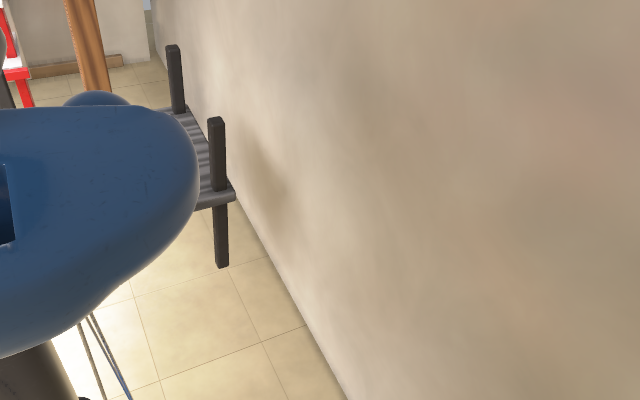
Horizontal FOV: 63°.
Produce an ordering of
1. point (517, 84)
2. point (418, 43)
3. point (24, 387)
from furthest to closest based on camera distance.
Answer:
point (418, 43) > point (517, 84) > point (24, 387)

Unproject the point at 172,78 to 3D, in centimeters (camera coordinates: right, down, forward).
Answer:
(-57.7, -47.5, 205.6)

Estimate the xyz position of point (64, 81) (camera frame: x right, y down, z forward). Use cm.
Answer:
(-178.2, -82.6, 366.8)

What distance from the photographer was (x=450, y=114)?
1.163 metres

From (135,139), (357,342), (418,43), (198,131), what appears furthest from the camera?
(198,131)

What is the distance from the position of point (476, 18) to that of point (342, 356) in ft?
4.935

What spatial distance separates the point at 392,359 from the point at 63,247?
53.31 inches

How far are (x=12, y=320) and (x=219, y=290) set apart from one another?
200.9 centimetres

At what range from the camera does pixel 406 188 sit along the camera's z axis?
1.397 metres

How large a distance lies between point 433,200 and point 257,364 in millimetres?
1327

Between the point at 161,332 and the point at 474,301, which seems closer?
the point at 474,301

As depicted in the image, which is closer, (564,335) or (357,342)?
(564,335)

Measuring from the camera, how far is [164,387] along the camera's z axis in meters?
2.162

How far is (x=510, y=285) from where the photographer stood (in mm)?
1127

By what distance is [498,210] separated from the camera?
1102 mm

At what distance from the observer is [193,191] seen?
709mm

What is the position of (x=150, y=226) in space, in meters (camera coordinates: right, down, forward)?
(-0.205, 0.032, 0.636)

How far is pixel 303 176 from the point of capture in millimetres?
2026

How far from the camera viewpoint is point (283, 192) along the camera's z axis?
227.9 centimetres

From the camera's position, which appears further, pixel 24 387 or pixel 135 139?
pixel 24 387

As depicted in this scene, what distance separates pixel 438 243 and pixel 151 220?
2.823 ft

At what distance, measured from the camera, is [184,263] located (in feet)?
8.632

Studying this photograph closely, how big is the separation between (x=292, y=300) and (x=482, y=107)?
1.679 metres
